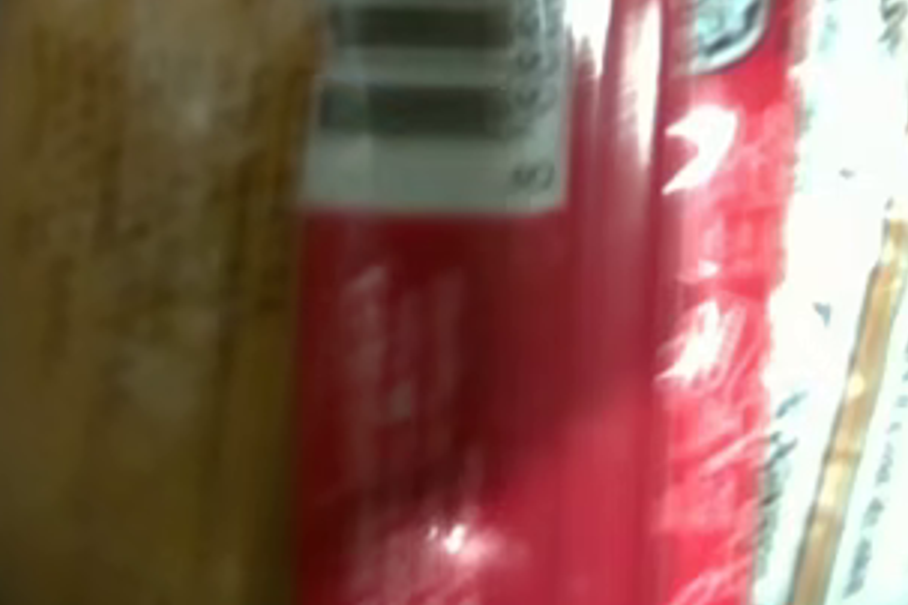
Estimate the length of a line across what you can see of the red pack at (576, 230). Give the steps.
Real span ≈ 2.7 cm
Edges: (307, 230), (780, 230)
Apparent span = 780 − 307 = 473 px
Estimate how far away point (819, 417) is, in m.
0.062
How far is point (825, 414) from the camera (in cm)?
6.2
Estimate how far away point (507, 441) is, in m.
0.053
